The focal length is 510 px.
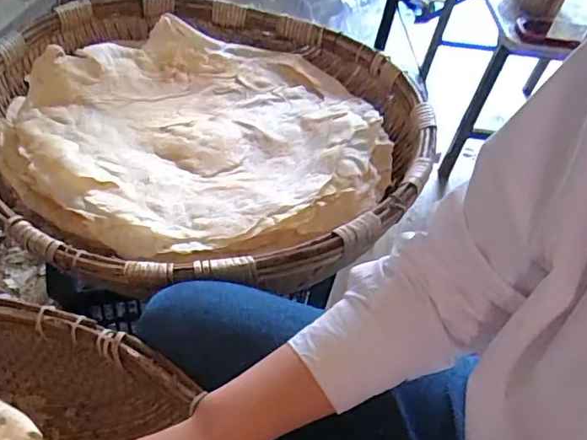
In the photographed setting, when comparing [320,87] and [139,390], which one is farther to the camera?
[320,87]

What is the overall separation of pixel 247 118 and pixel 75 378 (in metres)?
0.51

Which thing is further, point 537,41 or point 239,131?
point 537,41

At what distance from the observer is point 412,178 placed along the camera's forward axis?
69.1 centimetres

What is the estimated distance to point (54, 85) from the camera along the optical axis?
2.369ft

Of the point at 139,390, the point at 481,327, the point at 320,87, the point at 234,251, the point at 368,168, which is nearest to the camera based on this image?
the point at 481,327

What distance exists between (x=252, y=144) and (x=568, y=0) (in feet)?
2.55

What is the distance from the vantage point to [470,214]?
1.118 feet

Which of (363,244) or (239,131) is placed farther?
(239,131)

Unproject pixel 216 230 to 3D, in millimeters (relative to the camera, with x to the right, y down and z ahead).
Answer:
(-97, 14, 618)

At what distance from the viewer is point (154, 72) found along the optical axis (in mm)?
875

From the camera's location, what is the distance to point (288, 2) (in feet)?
5.99

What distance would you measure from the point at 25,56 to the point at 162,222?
1.302 feet

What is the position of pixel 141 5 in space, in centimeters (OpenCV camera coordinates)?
(-27.3, -37.6, 91.2)

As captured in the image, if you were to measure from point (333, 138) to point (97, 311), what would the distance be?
0.44 metres

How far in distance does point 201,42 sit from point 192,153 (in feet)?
1.00

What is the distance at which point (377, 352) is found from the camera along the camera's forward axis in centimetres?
38.5

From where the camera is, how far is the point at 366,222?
62.3 cm

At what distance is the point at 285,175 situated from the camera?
0.74m

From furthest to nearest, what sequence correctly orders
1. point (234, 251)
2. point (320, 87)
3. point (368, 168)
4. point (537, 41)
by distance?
1. point (537, 41)
2. point (320, 87)
3. point (368, 168)
4. point (234, 251)

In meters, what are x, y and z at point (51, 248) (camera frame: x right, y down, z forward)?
(-0.274, 0.031, 0.541)

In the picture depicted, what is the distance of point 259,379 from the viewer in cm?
38.6

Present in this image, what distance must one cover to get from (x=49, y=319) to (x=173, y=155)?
33.2 centimetres
